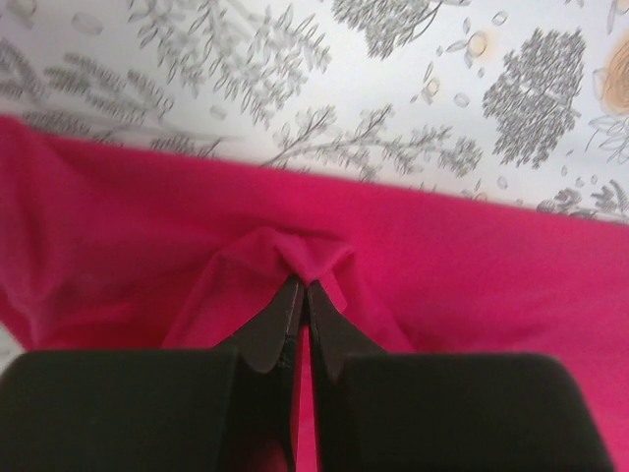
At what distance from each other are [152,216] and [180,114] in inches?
1.53

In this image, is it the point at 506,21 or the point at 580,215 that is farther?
the point at 580,215

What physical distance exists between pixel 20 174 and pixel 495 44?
189 millimetres

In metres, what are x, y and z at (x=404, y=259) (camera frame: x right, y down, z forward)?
(0.047, 0.009, 0.186)

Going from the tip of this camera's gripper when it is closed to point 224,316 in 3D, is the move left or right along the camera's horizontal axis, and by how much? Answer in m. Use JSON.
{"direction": "left", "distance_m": 0.034}

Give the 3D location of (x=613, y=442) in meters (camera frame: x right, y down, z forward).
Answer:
(0.257, 0.170, 0.319)

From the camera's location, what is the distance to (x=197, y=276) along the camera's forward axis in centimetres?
15.9

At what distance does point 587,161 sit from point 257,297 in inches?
7.44

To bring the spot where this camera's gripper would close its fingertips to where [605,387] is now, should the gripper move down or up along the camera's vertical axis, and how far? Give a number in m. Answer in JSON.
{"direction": "down", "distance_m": 0.095}

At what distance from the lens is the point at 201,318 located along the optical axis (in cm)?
16.1

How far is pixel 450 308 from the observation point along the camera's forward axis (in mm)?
208

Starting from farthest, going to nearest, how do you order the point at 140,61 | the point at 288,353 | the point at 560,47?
the point at 560,47 → the point at 140,61 → the point at 288,353

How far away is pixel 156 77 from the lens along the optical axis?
13.1cm

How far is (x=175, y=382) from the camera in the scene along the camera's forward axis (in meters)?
0.03

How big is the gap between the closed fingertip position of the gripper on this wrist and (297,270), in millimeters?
11

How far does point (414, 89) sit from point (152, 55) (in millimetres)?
102

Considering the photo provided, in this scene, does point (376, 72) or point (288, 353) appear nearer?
point (288, 353)

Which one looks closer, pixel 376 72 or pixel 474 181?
pixel 376 72

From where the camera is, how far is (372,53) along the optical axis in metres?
0.15

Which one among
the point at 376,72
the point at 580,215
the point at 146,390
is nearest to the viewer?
the point at 146,390

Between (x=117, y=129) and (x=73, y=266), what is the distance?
51 mm

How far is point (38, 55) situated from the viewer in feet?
0.39

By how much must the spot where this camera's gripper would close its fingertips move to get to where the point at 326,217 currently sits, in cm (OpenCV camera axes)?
(1.0, -2.7, 1.7)

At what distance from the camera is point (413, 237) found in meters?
0.18

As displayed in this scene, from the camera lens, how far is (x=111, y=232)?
13.8 cm

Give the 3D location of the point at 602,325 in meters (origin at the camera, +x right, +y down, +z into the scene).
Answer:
(0.202, 0.059, 0.260)

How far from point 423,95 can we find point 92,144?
0.13 meters
